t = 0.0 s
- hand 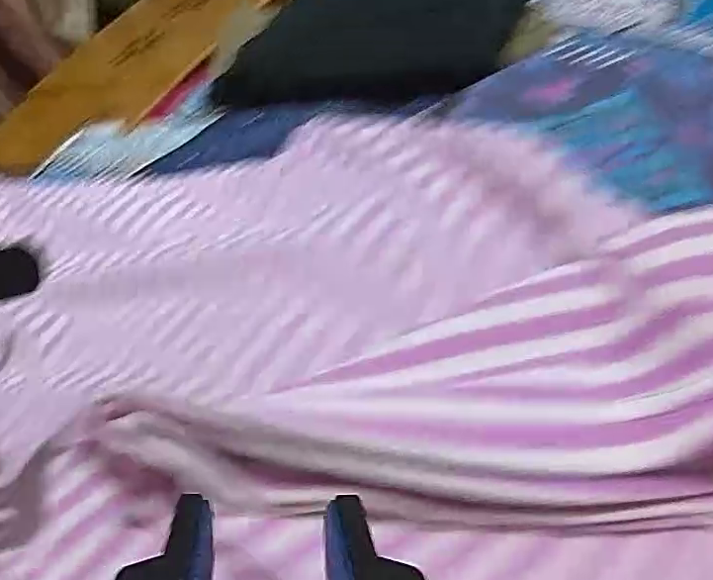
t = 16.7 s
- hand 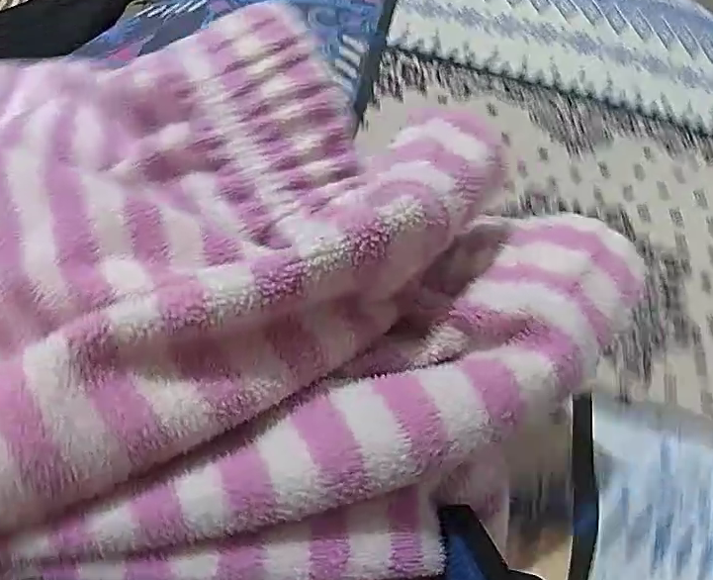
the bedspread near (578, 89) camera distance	12.6 in
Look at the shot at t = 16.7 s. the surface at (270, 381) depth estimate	3.6 in
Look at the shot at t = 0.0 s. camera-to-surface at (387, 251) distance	9.6 in
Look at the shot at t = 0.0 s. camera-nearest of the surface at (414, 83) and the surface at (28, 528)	the surface at (28, 528)
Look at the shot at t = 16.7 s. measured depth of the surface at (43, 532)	3.1 in
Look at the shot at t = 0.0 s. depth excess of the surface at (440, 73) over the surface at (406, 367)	8.9 in
